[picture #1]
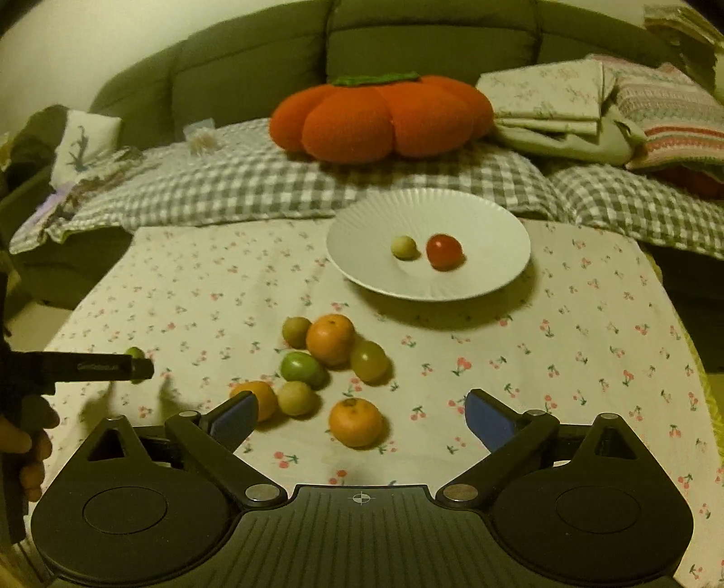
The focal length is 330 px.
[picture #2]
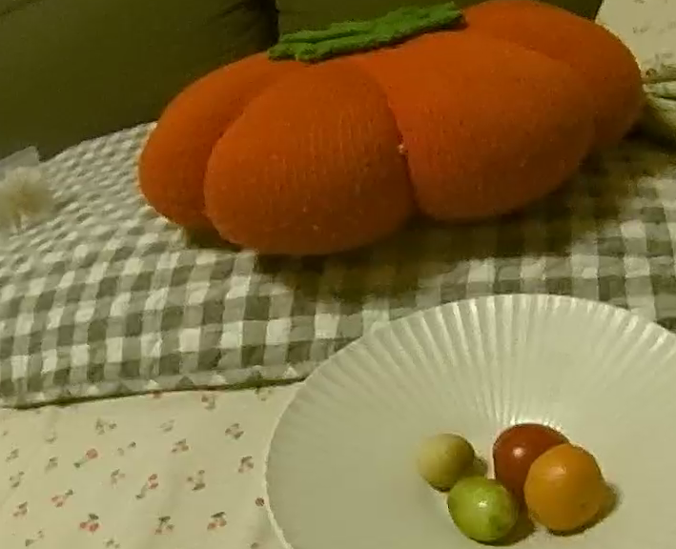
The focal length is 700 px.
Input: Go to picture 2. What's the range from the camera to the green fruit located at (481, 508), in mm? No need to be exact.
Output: 283 mm.
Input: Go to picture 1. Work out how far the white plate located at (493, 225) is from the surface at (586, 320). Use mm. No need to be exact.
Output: 151 mm.
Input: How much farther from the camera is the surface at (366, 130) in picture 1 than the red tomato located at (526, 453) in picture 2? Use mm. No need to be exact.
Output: 95 mm.
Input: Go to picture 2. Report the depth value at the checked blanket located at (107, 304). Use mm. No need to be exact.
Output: 503 mm.
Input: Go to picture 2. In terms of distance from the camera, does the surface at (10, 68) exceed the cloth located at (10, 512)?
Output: Yep.
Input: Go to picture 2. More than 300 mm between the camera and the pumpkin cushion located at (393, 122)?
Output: Yep.
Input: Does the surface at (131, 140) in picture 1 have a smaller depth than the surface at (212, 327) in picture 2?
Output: Nope.
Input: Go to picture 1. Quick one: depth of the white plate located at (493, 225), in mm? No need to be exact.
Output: 361 mm.
